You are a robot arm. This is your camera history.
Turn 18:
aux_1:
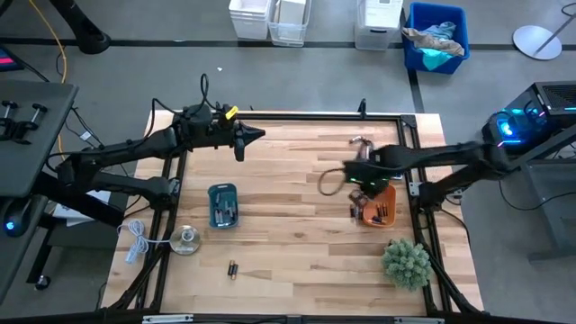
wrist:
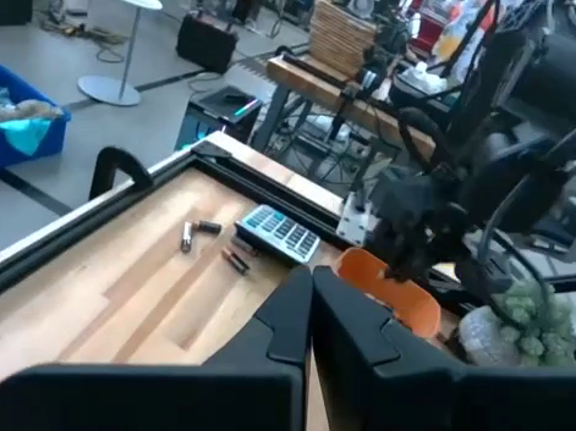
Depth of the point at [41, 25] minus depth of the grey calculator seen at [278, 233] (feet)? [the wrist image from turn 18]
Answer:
8.4 ft
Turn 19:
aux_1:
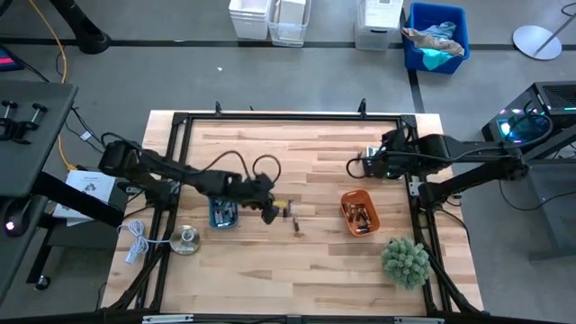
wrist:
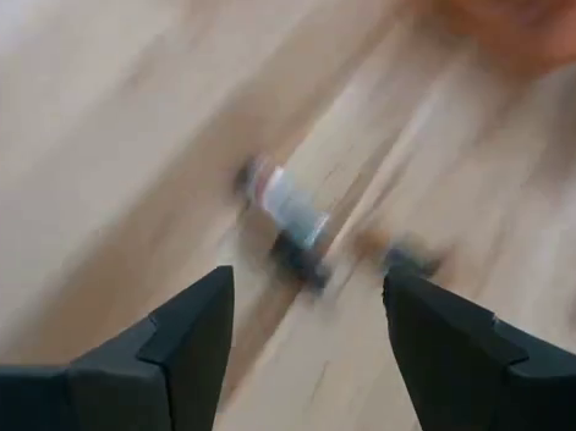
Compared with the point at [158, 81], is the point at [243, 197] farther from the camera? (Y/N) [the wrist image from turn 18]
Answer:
N
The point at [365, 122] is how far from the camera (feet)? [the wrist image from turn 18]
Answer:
5.3 ft
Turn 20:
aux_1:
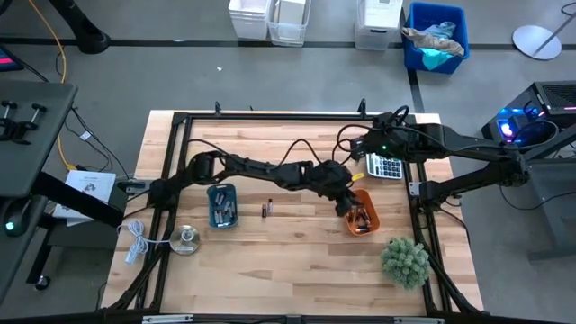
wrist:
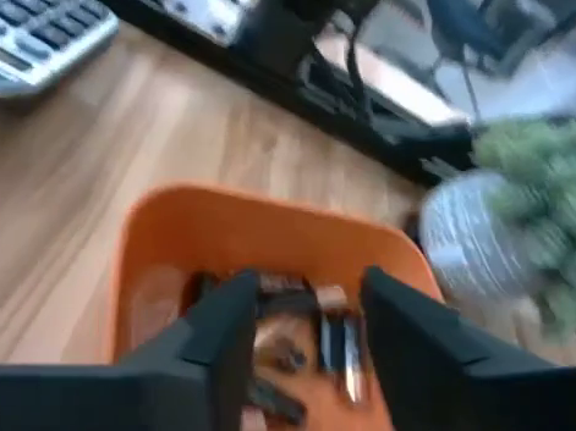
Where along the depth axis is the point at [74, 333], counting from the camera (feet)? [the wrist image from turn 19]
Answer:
0.5 ft
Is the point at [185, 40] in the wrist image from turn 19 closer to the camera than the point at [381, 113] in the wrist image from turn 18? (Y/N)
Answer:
Y
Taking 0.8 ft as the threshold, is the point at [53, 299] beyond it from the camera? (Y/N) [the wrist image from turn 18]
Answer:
Y
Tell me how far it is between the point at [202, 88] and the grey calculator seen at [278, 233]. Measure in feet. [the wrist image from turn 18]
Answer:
10.4 ft
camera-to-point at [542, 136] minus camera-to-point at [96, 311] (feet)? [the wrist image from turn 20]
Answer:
0.2 ft
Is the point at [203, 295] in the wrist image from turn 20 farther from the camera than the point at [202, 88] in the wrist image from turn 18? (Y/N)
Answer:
N
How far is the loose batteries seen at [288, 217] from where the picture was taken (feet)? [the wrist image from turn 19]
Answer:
0.7 ft
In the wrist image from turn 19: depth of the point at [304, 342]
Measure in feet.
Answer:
0.6 ft
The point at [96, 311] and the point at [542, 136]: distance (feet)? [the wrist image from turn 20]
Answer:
0.8 ft
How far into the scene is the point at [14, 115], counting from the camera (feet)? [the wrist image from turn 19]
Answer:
0.6 ft
